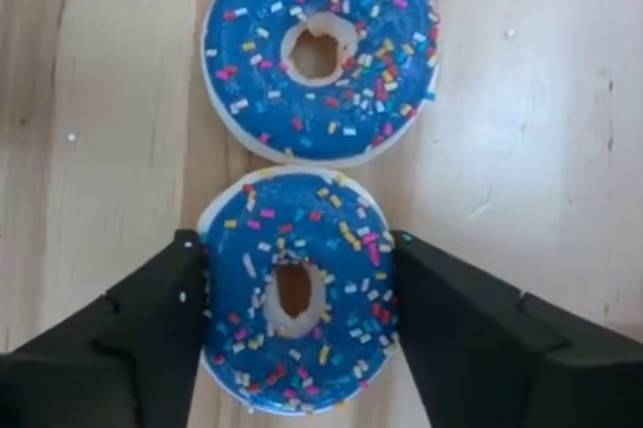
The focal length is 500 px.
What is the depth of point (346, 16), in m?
0.099
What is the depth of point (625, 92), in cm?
11.1
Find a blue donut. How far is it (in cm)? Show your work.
Position in the image: (327, 123)
Edges: (203, 42), (434, 53)
Apparent span = sqrt((434 - 203)^2 + (53 - 42)^2) = 231 px
Real span ≈ 4.6 cm
Depth = focal length * real span / apparent span = 500 * 4.6 / 231 = 10.0 cm
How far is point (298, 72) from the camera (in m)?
0.113
